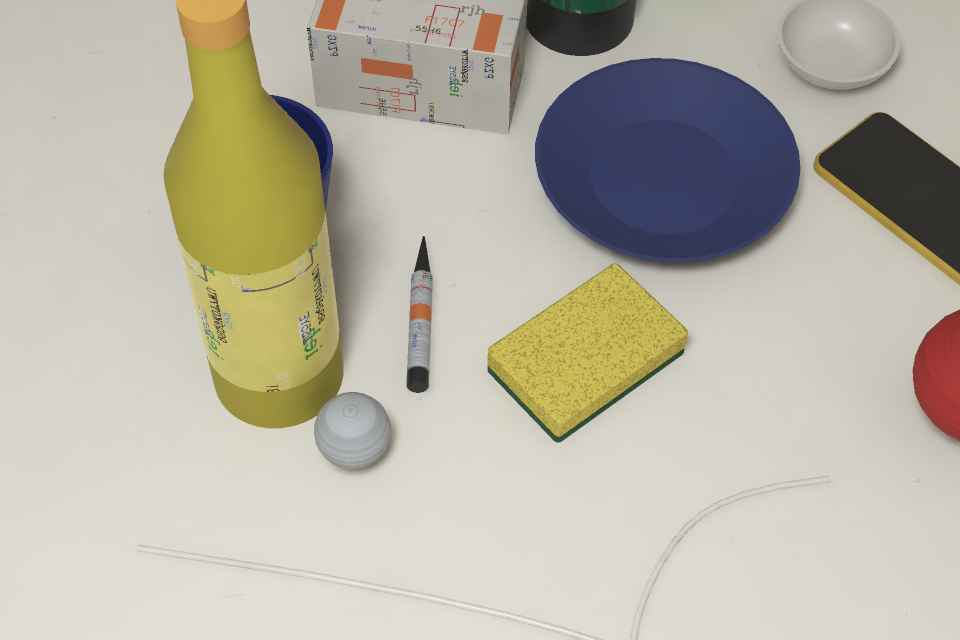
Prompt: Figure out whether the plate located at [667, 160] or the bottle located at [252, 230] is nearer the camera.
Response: The bottle

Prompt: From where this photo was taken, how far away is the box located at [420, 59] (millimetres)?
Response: 996 mm

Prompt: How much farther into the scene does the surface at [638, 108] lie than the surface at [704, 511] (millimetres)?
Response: 160 mm

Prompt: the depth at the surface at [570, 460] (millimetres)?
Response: 904 mm

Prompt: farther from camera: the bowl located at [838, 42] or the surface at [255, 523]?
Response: The bowl located at [838, 42]

